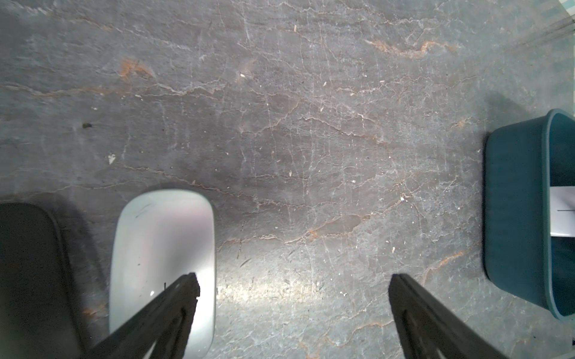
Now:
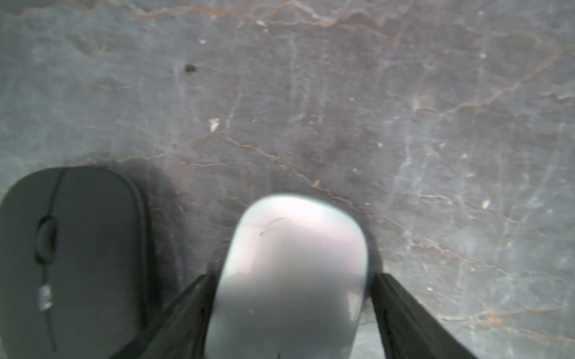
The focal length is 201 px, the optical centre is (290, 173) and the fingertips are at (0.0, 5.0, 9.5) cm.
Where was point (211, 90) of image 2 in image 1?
[106, 137]
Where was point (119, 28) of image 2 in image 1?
[19, 104]
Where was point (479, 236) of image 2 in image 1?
[292, 191]
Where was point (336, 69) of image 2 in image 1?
[192, 117]
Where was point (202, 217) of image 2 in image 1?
[110, 224]
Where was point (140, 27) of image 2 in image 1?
[39, 103]
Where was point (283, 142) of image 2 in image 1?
[166, 161]
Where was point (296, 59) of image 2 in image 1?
[165, 114]
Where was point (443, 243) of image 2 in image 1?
[275, 199]
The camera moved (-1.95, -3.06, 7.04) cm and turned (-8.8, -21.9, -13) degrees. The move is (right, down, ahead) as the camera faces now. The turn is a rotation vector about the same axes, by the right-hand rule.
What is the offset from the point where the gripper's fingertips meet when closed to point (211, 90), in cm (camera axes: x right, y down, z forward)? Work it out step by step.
Same point in image 1: (106, 137)
Lens distortion: small
Corrected for the turn = (106, 137) rotated by (8.8, 21.9, 13) degrees = (222, 89)
Shift in x = 222 − 211 = 11 px
Pixels from centre = 222 − 290 = -68 px
Depth = (focal length × move right − pixels from centre × move ahead) / shift = (201 × (-1.95) − (-68) × 7.04) / 11 = (-391.95 − (-478.72)) / 11 = 86.77 / 11 = 7.9 cm
Right of the camera ≈ -3.1 cm
Down from the camera ≈ -3.1 cm
From the fingertips = (right, down, depth) − fingertips = (-3.1, -3.1, 7.9) − (0.0, 5.0, 9.5) = (-3.1, -8.1, -1.6) cm
Is that point where the fingertips would close? no
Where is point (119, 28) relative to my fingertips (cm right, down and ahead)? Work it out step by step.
Same point in image 1: (19, 104)
Lens distortion: small
Corrected for the turn = (19, 104) rotated by (8.8, 21.9, 13) degrees = (174, 56)
Shift in x = 174 − 119 = 55 px
Pixels from centre = 174 − 290 = -116 px
Depth = (focal length × move right − pixels from centre × move ahead) / shift = (201 × (-1.95) − (-116) × 7.04) / 55 = (-391.95 − (-816.64)) / 55 = 424.69 / 55 = 7.7 cm
Right of the camera ≈ -6.6 cm
Down from the camera ≈ -5.2 cm
From the fingertips = (right, down, depth) − fingertips = (-6.6, -5.2, 7.7) − (0.0, 5.0, 9.5) = (-6.6, -10.2, -1.8) cm
Is that point where the fingertips would close? no
